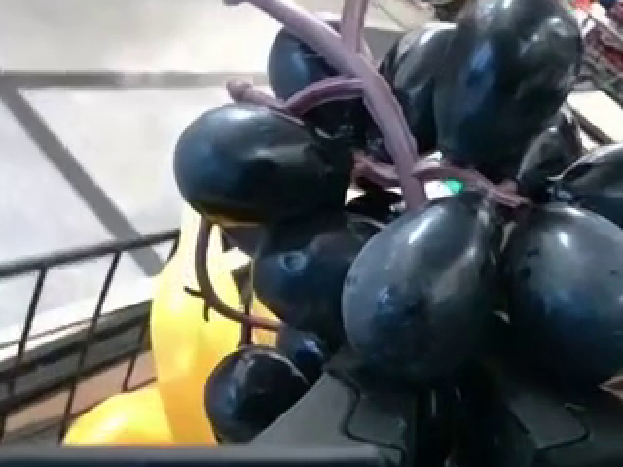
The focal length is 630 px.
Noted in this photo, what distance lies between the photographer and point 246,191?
0.349 feet

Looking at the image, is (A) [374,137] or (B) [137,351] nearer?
(A) [374,137]

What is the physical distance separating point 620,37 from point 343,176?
16.580 feet

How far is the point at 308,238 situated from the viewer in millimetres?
107

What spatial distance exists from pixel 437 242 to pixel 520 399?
0.02 metres

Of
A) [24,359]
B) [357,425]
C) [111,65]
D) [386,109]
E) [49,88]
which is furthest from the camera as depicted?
[111,65]

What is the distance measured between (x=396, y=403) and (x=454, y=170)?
44 mm

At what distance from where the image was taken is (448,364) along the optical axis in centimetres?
7.7

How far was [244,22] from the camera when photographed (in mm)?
3146

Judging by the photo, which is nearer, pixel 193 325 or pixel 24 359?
pixel 193 325

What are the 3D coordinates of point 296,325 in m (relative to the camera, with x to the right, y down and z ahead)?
(-0.002, 0.016, 0.112)

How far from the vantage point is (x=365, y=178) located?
11.0cm

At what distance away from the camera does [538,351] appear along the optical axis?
0.257 ft

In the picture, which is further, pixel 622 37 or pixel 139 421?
pixel 622 37

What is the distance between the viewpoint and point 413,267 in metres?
0.08

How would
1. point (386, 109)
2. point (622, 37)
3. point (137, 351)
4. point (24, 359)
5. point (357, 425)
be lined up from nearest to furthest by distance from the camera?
1. point (357, 425)
2. point (386, 109)
3. point (24, 359)
4. point (137, 351)
5. point (622, 37)

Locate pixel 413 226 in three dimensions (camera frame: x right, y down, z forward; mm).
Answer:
(14, -1, 84)

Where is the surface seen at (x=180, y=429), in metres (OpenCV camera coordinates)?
(-0.045, 0.068, 0.229)

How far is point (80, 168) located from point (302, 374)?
178.5cm

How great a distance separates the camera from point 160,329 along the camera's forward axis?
0.23 meters

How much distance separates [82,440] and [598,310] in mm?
238

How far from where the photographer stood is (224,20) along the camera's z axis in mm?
3035

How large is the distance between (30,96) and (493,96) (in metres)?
2.02
